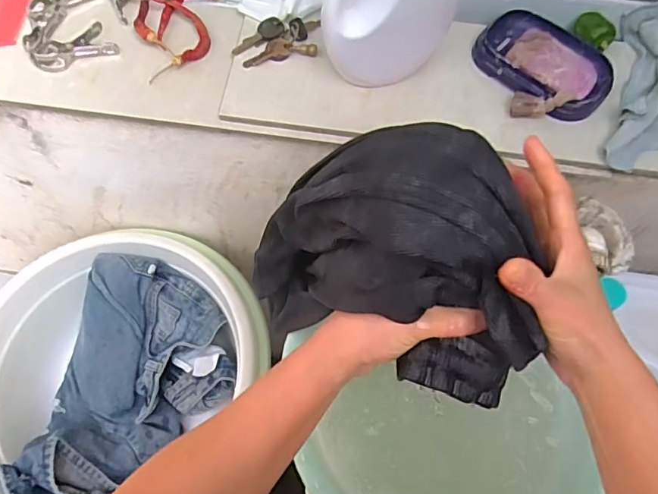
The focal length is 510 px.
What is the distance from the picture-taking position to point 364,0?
1.514 ft

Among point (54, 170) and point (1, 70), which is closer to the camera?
point (1, 70)

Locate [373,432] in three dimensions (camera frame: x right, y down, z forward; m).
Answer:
(0.047, 0.199, 0.556)

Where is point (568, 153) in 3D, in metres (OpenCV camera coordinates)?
(0.247, -0.097, 0.534)

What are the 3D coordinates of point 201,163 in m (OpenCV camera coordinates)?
(-0.159, -0.103, 0.628)

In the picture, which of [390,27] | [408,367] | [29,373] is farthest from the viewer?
[29,373]

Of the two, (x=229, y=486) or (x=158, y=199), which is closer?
(x=229, y=486)

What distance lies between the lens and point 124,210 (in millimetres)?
756

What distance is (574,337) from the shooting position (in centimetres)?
31.0

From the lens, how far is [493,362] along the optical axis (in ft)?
1.164

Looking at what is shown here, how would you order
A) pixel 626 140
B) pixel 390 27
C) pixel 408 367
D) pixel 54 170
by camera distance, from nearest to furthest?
1. pixel 408 367
2. pixel 390 27
3. pixel 626 140
4. pixel 54 170

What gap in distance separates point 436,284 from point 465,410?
1.030ft

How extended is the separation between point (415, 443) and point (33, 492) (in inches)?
18.46

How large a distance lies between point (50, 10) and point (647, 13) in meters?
0.685

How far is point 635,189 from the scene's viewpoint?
0.565 m

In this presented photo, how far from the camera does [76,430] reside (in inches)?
29.09

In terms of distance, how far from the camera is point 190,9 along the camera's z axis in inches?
23.68

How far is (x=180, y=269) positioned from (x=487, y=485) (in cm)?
50.6

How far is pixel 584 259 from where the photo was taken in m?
0.332

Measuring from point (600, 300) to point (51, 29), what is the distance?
62.2 centimetres

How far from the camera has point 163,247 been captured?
77.1 cm

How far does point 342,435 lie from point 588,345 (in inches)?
12.20

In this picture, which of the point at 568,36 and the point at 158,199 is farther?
the point at 158,199
